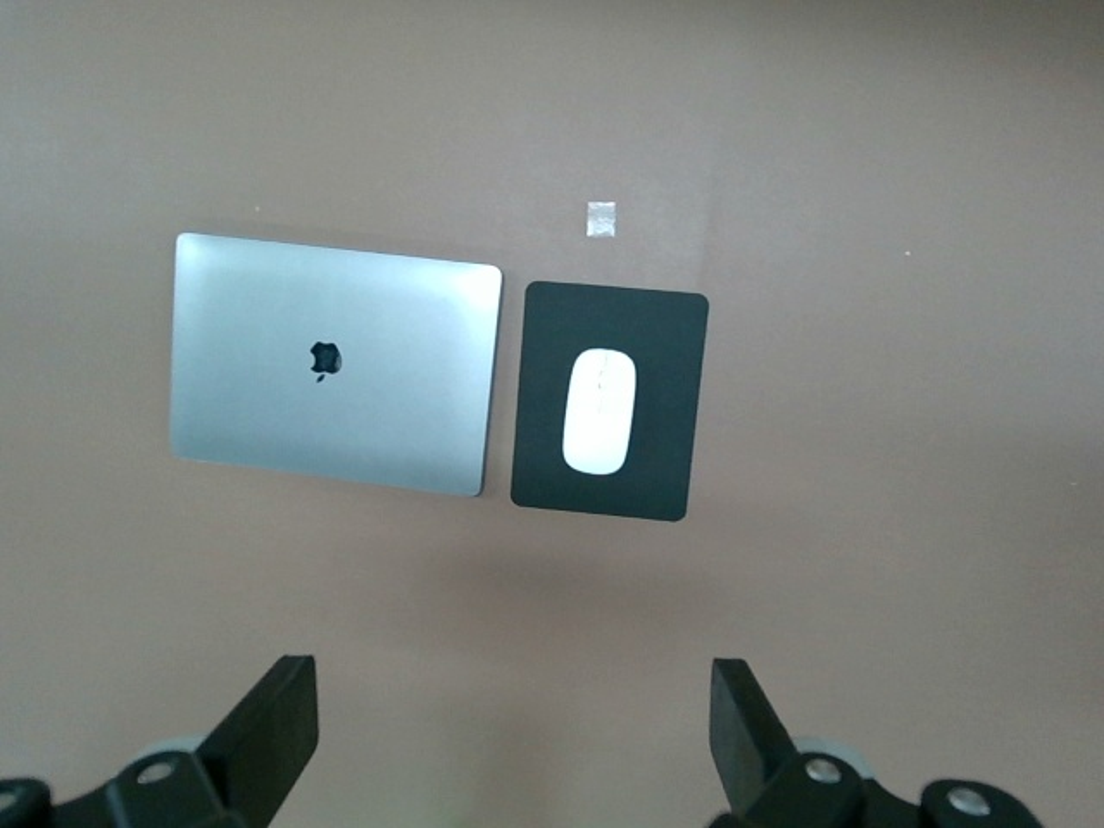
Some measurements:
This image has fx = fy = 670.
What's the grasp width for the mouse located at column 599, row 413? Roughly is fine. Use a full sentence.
Side to side, the width of the mouse located at column 599, row 413 is about 59 millimetres.
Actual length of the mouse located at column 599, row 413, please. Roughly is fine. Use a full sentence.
The object referred to as the mouse located at column 599, row 413 is roughly 113 millimetres long.
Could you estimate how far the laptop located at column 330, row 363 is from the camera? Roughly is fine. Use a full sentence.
The distance between the camera and the laptop located at column 330, row 363 comes out to 614 millimetres.
